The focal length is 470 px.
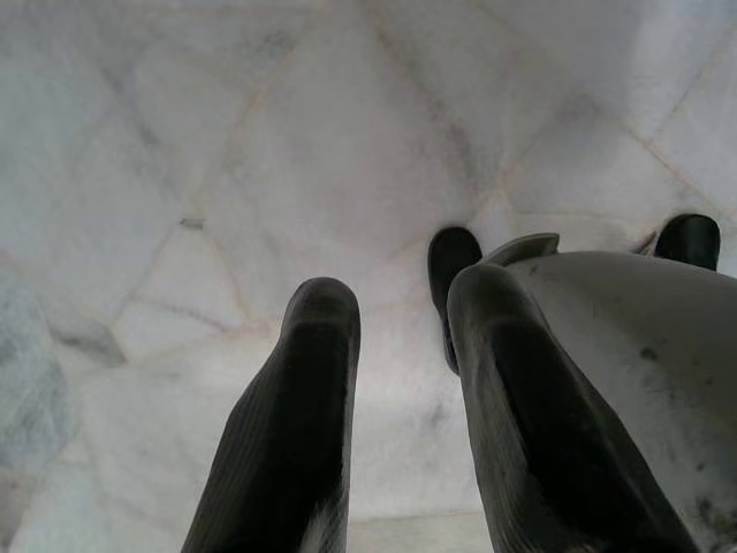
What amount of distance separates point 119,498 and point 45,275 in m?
0.354

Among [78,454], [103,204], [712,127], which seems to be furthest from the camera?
[78,454]

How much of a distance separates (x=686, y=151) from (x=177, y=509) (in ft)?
2.831

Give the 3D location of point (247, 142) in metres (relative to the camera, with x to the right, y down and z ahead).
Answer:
(-0.161, -0.172, 0.606)

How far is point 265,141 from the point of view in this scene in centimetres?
60.4

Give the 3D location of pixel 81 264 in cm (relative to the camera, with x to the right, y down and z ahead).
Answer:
(-40.8, -1.6, 65.5)

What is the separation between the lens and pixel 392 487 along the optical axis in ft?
2.198

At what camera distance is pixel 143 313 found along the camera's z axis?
0.660m

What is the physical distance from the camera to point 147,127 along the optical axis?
2.013 feet

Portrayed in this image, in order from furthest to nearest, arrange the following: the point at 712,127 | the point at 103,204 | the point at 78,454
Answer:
the point at 78,454 > the point at 103,204 > the point at 712,127

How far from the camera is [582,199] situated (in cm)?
58.6

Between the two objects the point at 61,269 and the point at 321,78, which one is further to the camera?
the point at 61,269

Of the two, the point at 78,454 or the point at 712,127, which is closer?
the point at 712,127

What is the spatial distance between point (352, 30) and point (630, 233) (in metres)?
0.432

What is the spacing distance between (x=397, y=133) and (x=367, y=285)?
199 mm

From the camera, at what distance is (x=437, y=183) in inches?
23.47

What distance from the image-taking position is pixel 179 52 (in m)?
0.603

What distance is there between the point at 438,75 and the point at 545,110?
140 millimetres

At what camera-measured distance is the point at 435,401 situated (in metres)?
0.644

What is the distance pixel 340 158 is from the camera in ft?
1.968

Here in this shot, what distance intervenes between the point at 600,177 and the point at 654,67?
14.9 cm

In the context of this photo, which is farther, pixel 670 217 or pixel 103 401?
pixel 103 401

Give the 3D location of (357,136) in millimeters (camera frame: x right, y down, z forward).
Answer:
(-18, -176, 593)
